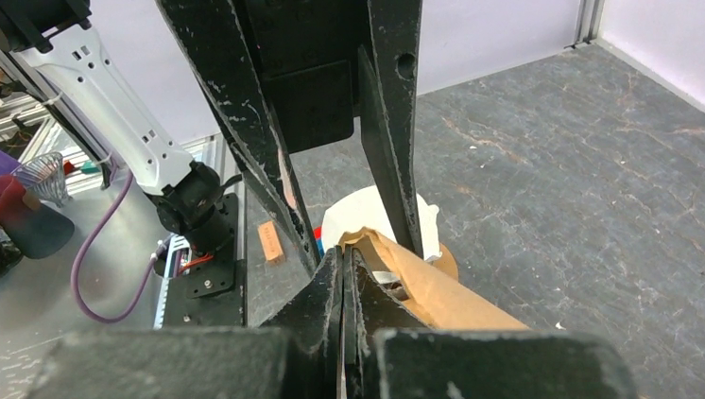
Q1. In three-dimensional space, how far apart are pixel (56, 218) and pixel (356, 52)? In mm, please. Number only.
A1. 761

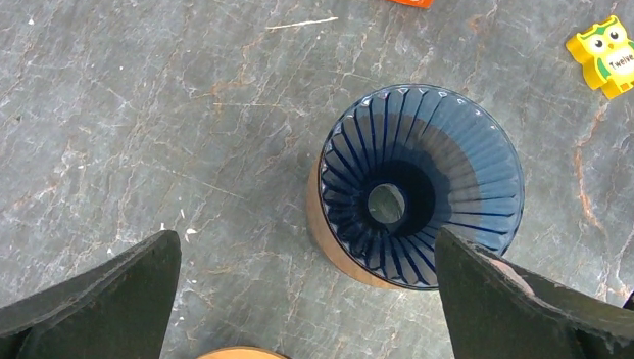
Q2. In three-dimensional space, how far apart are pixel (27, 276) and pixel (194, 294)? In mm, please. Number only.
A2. 140

